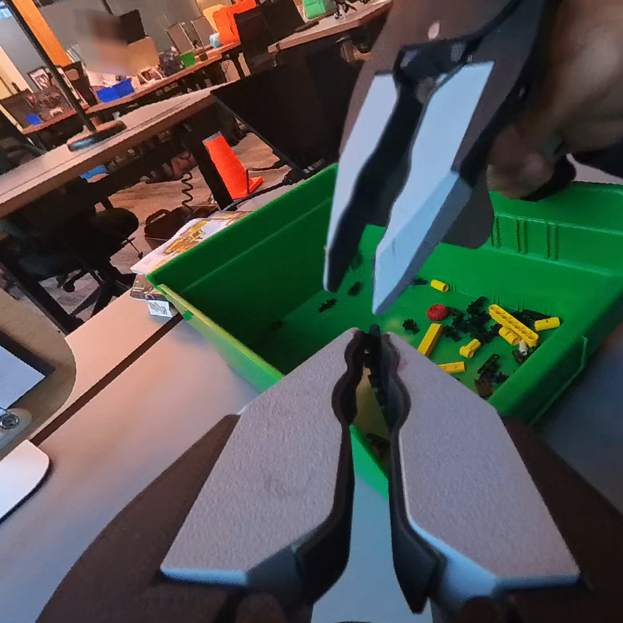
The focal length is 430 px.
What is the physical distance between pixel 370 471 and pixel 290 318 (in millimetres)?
262

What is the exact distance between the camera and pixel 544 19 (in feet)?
0.51

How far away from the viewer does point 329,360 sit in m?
0.11

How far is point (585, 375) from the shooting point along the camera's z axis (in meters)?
0.26

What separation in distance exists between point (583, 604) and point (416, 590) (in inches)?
1.07

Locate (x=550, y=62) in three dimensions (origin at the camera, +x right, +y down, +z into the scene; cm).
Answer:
(11.0, -11.0, 19.9)

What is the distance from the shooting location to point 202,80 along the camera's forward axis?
16.676ft

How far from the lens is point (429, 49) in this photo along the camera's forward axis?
19.6cm

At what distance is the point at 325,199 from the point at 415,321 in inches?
6.34

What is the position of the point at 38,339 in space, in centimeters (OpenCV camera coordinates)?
(-21.0, 2.9, 37.6)

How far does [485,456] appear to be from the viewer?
77 millimetres

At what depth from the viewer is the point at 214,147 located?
11.403ft

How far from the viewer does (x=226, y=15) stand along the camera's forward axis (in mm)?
5118

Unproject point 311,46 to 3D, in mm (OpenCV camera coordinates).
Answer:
(52, -1680, 3140)

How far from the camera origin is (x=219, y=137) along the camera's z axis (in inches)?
137.09
